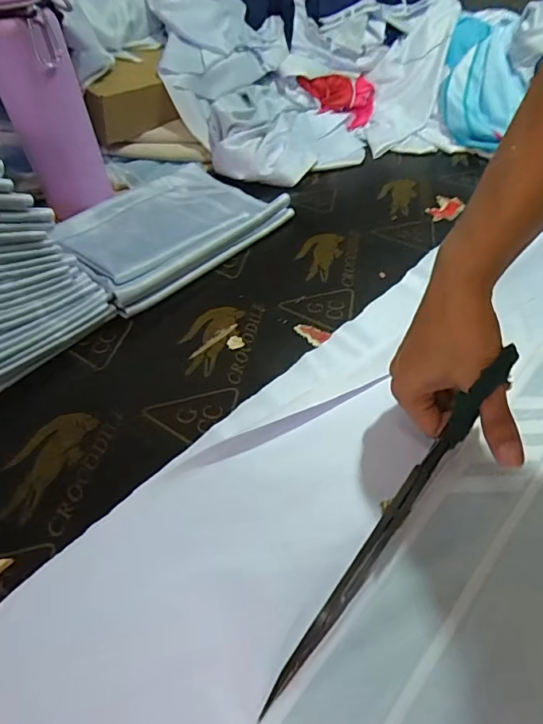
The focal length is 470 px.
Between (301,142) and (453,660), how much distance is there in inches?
29.15

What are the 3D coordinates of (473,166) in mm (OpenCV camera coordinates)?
(334, -322, 755)

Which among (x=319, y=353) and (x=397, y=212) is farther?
(x=397, y=212)

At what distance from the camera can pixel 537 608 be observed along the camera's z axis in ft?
1.000

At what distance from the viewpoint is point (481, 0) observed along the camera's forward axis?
886mm

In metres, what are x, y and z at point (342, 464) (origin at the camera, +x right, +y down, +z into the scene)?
(0.061, 0.087, 0.394)

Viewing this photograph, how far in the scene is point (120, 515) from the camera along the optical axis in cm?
36.8

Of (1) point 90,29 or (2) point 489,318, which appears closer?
(2) point 489,318

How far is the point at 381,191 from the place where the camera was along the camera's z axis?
0.724 metres

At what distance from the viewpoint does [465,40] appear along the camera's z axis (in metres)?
0.846

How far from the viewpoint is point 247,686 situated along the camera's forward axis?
0.932ft

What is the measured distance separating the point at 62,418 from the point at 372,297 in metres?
0.349

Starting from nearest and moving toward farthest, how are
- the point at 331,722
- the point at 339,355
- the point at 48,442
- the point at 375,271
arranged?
the point at 331,722 < the point at 48,442 < the point at 339,355 < the point at 375,271

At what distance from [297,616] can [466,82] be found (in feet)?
2.966

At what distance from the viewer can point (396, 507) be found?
322 millimetres

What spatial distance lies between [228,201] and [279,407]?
1.289 feet

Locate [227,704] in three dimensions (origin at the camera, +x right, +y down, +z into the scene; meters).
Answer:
(-0.026, 0.204, 0.279)

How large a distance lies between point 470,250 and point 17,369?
427 millimetres

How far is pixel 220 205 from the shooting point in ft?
2.243

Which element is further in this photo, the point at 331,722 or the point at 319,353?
the point at 319,353

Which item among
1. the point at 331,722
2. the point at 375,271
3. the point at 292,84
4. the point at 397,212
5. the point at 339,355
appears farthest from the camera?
the point at 292,84

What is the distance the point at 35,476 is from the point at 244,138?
0.582 meters

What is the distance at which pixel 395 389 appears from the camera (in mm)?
370
